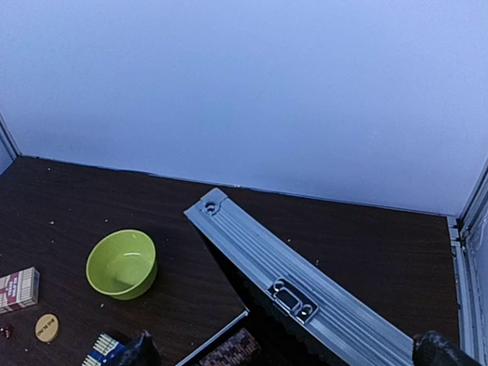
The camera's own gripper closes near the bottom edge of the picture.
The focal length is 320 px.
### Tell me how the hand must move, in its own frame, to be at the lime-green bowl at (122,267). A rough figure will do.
Move the gripper 25 centimetres to the left, 20 centimetres down and 29 centimetres forward.

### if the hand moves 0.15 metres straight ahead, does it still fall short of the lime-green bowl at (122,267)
Yes.

